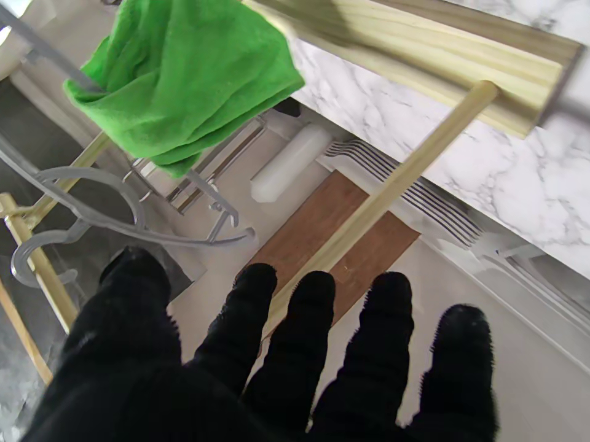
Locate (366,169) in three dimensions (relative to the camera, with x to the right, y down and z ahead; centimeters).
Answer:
(10.7, -7.8, 53.2)

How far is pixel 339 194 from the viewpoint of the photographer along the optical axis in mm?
535

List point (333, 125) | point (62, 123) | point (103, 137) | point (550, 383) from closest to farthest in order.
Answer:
point (103, 137)
point (550, 383)
point (333, 125)
point (62, 123)

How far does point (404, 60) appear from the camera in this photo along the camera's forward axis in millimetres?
278

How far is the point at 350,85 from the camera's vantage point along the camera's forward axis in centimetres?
40.8

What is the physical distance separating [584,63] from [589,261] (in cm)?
24.7

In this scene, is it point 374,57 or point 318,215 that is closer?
point 374,57

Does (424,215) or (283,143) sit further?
(283,143)

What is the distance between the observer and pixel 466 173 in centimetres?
38.8

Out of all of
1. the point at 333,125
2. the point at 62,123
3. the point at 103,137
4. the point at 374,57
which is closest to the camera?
the point at 374,57

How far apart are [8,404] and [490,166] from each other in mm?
859

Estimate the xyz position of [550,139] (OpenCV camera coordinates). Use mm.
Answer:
(184, -59, 265)

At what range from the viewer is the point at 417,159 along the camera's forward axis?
238 mm

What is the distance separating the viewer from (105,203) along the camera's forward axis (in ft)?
2.091

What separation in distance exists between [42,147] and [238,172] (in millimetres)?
507

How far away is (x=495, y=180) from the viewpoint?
0.361m

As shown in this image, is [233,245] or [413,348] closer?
[413,348]

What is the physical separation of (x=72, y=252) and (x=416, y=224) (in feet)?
2.019

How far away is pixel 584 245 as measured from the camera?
0.347m

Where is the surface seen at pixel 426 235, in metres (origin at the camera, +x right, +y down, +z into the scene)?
(0.181, 0.021, 0.488)

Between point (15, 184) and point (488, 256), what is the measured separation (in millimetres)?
952

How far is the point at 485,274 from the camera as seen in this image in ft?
1.516

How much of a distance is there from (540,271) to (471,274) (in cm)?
7.5
